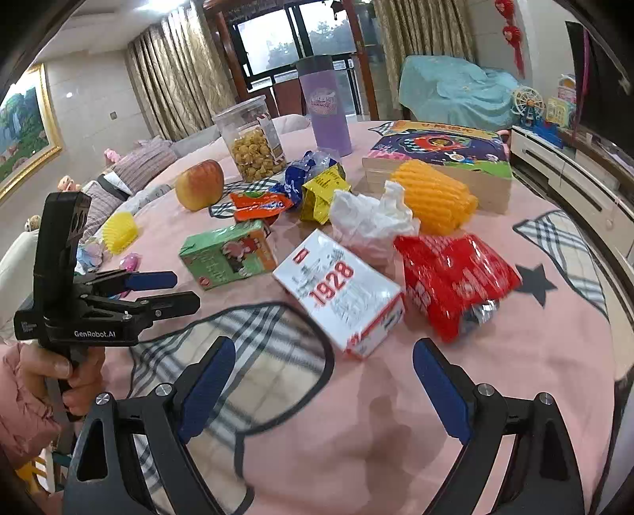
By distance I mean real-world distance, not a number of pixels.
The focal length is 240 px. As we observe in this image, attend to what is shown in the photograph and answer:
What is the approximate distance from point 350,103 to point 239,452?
401.5 cm

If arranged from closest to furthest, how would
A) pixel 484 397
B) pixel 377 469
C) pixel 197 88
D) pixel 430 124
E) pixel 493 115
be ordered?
1. pixel 484 397
2. pixel 377 469
3. pixel 430 124
4. pixel 493 115
5. pixel 197 88

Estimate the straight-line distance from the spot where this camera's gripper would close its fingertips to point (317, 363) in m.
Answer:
0.025

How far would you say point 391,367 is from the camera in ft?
0.435

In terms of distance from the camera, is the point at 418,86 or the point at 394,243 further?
the point at 418,86

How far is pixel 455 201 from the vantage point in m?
0.170

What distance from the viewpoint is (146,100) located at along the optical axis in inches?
63.44

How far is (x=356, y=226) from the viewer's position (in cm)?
15.7

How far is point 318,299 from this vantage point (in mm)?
142

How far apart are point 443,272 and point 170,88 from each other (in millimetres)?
2913

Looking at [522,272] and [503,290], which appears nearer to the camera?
[503,290]

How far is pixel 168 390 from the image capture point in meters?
0.064

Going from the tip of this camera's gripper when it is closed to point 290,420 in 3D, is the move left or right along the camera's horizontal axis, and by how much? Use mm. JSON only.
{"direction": "left", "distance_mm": 19}

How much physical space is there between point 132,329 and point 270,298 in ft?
0.360

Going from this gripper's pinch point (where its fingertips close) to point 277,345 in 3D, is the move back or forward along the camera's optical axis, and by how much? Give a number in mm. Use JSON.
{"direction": "forward", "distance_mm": 31}

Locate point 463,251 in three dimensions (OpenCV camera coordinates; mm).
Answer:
(84, -12, 128)

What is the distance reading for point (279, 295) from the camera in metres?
0.194

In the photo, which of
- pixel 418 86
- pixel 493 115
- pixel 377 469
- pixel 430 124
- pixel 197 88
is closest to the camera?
pixel 377 469

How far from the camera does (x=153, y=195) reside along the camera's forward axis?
4.072 feet

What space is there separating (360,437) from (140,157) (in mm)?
2328

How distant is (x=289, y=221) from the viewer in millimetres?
268

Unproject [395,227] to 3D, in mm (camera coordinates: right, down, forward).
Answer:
(47, -29, 151)

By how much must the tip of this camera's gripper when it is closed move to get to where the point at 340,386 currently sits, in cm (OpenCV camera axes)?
(0.9, 3.0, 0.1)

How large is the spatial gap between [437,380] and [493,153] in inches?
11.31

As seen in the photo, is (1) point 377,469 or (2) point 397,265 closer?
(1) point 377,469

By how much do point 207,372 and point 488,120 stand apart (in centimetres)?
186.3

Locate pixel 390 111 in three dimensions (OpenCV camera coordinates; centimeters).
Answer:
(69.5, -163.7, 203.8)
